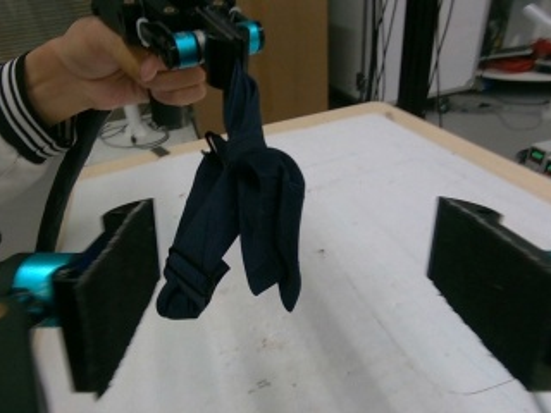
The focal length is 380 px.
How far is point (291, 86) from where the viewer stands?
6.668 ft

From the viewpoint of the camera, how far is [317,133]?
615 mm

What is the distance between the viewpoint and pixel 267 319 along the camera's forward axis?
0.30 metres

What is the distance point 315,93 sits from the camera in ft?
6.88

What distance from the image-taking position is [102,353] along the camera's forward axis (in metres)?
0.06

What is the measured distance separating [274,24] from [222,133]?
0.60 metres

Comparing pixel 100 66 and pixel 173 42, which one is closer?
pixel 173 42

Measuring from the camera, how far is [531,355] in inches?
2.79

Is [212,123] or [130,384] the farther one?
[212,123]

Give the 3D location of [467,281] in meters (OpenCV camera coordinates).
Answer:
(0.044, 0.017, 0.089)

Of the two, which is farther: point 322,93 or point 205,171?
point 322,93

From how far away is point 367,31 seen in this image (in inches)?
80.66

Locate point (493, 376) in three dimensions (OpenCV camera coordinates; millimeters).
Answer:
(141, 111, 251)

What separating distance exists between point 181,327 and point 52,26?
2.68m

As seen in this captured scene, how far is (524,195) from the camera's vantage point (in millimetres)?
418

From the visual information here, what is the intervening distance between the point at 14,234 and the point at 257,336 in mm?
1844

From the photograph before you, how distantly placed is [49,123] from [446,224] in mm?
305

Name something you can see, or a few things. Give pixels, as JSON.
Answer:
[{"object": "bow tie", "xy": [241, 215]}]
